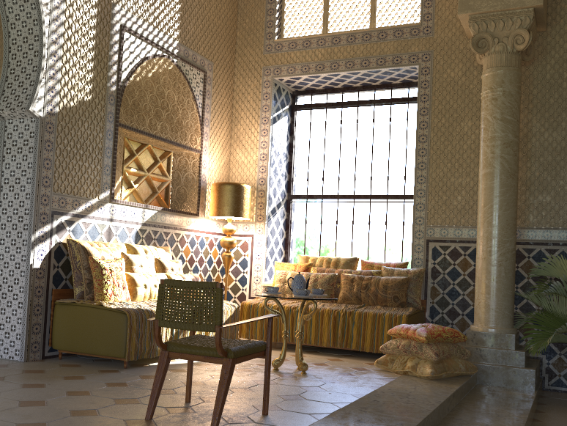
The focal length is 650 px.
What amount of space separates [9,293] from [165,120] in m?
3.95

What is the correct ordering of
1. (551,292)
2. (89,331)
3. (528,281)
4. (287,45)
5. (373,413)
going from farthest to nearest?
(287,45), (528,281), (551,292), (89,331), (373,413)

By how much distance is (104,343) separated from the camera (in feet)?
26.1

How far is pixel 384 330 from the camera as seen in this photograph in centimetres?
988

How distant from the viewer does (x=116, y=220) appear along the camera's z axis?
9.67m

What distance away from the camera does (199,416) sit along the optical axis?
5655mm

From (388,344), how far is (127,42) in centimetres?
592

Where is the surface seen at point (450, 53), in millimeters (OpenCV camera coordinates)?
(2853, -2708, 11229)

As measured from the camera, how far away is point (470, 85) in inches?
435

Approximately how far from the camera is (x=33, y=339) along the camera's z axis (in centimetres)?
816

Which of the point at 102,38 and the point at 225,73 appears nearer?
the point at 102,38

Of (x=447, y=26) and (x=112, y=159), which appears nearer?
(x=112, y=159)

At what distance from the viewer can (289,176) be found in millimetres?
13314

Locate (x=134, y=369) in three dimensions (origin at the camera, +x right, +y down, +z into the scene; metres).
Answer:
(-1.83, 1.93, 7.88)

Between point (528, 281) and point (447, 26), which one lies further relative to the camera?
point (447, 26)

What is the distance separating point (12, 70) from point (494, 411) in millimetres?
7365

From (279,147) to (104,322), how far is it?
5982mm

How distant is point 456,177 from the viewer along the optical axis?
1100 centimetres

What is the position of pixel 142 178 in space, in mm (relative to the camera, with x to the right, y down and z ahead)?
(-2327, -566, 10673)

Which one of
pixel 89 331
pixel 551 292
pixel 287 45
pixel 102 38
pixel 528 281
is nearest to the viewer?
pixel 89 331

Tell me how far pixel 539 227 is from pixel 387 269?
2472 mm

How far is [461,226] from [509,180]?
134cm

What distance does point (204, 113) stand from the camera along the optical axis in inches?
469
